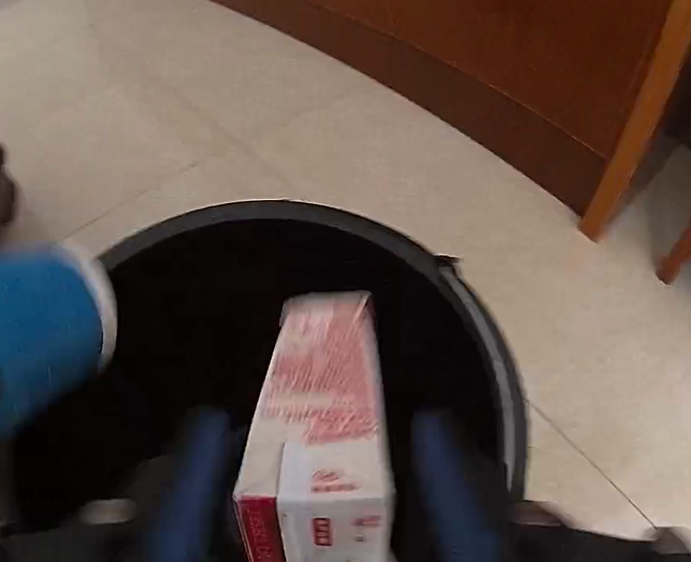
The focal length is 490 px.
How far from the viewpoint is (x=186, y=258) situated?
0.263 m

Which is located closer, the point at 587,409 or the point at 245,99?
the point at 587,409

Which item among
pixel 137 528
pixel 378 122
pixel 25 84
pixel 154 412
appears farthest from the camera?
pixel 25 84

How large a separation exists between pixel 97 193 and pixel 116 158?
0.251 ft

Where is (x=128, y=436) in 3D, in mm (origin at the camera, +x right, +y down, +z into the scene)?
(-142, 102, 285)

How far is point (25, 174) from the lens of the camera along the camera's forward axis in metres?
0.654

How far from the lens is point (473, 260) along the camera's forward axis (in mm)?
550

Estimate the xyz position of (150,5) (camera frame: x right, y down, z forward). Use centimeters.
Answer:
(-51.0, -74.3, 107.0)

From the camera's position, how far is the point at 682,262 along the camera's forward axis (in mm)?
502

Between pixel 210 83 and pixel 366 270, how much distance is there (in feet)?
2.225

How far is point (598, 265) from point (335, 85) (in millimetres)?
505

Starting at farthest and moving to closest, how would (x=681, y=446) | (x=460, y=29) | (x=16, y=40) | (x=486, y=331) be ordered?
(x=16, y=40) > (x=460, y=29) > (x=681, y=446) > (x=486, y=331)

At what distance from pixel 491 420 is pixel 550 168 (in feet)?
1.628

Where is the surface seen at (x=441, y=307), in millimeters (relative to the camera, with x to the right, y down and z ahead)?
(46, 12, 230)

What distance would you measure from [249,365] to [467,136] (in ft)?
1.675

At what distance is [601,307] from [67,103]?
94.9 cm

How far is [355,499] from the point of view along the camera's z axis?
88mm

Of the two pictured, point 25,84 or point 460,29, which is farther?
point 25,84

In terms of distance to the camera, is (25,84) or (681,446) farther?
(25,84)

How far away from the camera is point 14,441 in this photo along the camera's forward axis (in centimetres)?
17.6

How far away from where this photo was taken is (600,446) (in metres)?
0.415

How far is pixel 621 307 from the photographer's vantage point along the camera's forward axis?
51.5 centimetres

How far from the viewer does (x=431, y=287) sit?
0.756 feet
